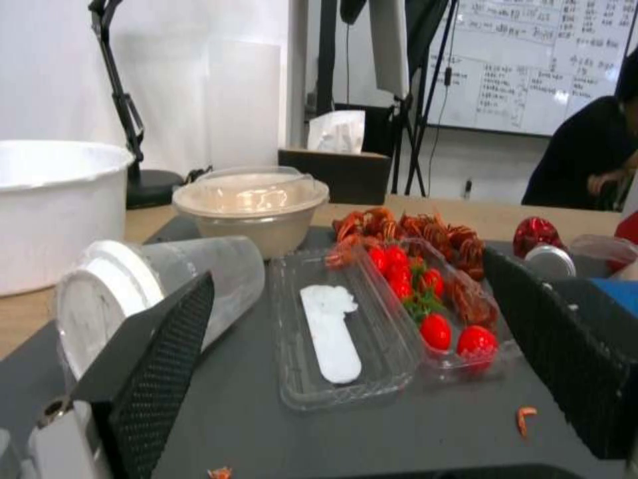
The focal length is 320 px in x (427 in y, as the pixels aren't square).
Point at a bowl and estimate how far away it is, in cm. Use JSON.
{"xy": [282, 211], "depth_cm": 38.3}
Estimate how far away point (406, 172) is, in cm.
248.6
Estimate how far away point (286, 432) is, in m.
0.214
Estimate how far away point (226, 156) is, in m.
0.725
